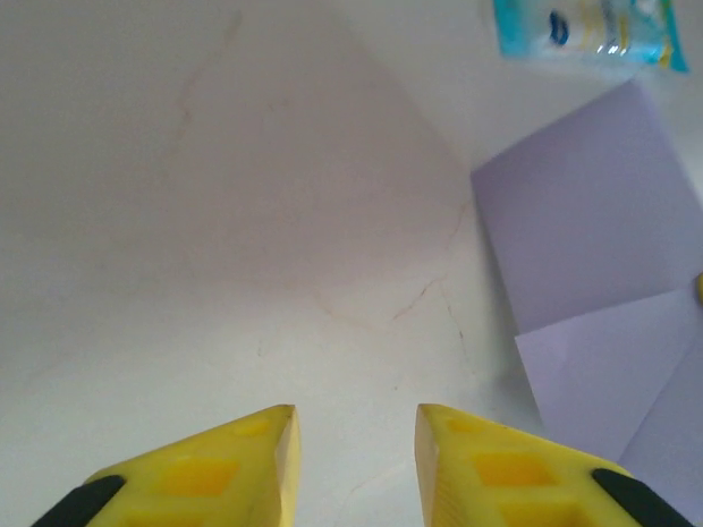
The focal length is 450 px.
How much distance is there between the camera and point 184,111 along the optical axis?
0.716ft

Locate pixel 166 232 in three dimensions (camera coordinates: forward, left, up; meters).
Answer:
(0.208, 0.087, 0.014)

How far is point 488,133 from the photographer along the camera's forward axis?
0.945 ft

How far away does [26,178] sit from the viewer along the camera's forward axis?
189 millimetres

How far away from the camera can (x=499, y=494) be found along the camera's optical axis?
59 millimetres

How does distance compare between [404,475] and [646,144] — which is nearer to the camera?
[646,144]

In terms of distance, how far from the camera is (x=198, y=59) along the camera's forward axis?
224 mm

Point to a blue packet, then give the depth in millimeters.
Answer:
(582,24), 317 millimeters

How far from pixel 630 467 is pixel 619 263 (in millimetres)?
92

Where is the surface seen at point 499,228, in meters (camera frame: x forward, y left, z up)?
(0.264, -0.088, 0.021)

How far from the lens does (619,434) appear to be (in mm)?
205

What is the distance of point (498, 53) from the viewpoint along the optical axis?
30.2 centimetres

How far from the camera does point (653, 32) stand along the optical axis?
1.110 ft

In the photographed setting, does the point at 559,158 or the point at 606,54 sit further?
the point at 606,54

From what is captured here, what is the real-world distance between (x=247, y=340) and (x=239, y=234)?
52 mm

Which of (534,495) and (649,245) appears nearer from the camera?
(534,495)

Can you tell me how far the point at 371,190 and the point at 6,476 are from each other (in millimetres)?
207

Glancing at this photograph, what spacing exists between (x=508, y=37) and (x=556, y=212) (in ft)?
0.480
